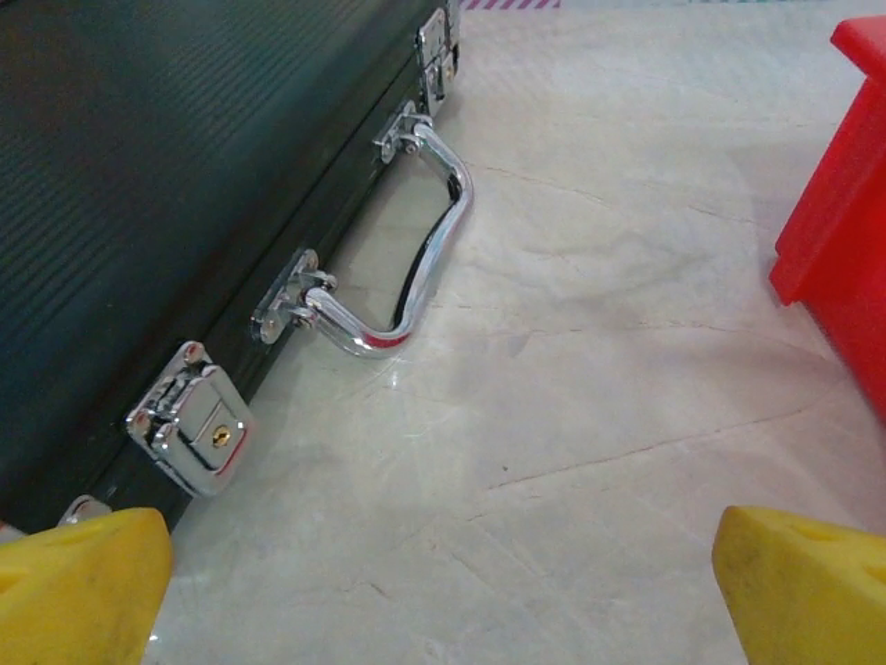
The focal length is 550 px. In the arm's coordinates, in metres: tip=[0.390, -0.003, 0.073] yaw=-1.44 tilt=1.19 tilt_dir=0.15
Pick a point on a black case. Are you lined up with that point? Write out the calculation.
Black case: at (154, 194)
Where the gripper would land if it went straight down: (449, 623)
Gap right in the image: about -0.076 m
Gap up in the image: about 0.090 m
Image right, in the arm's axes = (cos(yaw), sin(yaw)) = (cos(-1.44), sin(-1.44)) = (0.130, -0.991)
Image up, in the arm's axes = (-sin(yaw), cos(yaw)) = (0.991, 0.130)
Move = gap right * image right + gap up * image up = -0.076 * (0.130, -0.991) + 0.090 * (0.991, 0.130) = (0.079, 0.087) m
New position = tip + move = (0.390, -0.003) + (0.079, 0.087) = (0.469, 0.084) m
Distance to move = sqrt(0.079^2 + 0.087^2) = 0.118 m
Lined up (within 0.02 m)? 0.118 >= 0.02, so no
